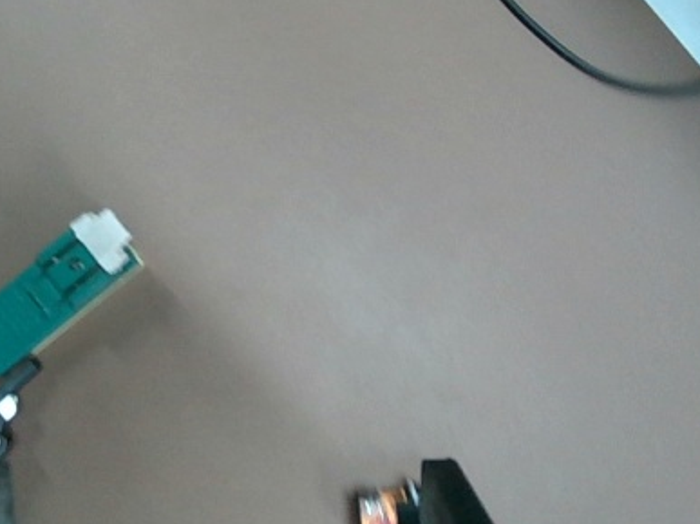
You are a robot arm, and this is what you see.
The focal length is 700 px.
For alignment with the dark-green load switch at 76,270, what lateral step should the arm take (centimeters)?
Left: 10.7 cm
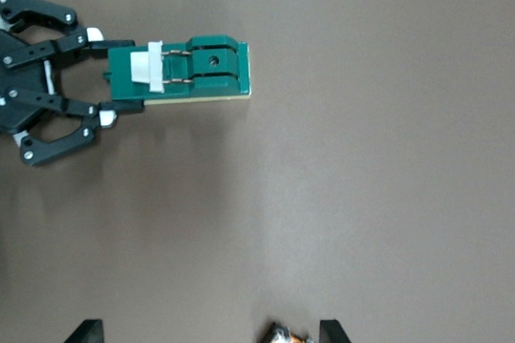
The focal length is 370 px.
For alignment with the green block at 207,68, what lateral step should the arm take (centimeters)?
Left: 1.1 cm
